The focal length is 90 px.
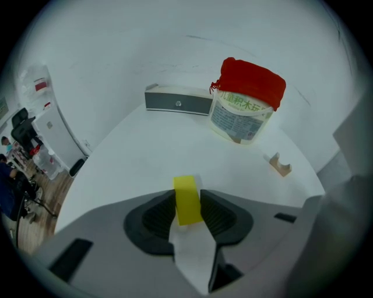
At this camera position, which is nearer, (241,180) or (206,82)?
(241,180)

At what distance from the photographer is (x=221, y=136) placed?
234mm

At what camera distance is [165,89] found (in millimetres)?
287

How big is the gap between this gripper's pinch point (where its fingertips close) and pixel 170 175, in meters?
0.046

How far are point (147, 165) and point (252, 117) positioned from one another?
0.241 meters

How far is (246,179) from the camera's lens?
147 mm

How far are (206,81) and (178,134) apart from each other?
32.3 centimetres

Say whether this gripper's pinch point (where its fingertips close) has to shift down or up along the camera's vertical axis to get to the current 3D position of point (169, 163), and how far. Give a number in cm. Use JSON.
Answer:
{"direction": "up", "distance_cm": 2.8}

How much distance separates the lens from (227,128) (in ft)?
0.702

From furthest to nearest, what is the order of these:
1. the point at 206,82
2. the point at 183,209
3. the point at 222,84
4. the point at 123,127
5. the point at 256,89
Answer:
the point at 206,82
the point at 123,127
the point at 222,84
the point at 256,89
the point at 183,209

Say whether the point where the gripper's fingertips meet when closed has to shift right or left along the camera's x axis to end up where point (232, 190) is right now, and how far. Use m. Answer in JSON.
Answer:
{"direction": "right", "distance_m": 0.068}

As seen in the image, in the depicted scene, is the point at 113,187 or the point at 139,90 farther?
the point at 139,90

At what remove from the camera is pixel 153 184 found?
0.399 ft

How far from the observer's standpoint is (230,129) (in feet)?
0.683

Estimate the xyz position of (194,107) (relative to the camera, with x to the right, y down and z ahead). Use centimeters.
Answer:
(2.5, -14.9, 29.6)

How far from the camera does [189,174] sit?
14.2 cm

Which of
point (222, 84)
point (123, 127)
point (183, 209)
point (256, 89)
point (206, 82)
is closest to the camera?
point (183, 209)

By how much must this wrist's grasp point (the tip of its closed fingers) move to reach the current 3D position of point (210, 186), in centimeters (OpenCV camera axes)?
(2.9, 0.7, 2.1)

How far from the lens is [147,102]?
27.5cm

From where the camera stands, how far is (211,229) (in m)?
0.069

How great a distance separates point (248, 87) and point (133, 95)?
1.645ft

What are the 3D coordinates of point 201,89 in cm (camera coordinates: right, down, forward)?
(6.7, -27.8, 35.9)

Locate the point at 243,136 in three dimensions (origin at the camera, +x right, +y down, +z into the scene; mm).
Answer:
(147, -31, 205)

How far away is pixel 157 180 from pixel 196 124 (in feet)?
0.648

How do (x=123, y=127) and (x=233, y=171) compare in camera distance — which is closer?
(x=233, y=171)

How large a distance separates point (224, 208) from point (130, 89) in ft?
1.847

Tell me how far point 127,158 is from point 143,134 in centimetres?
7.4
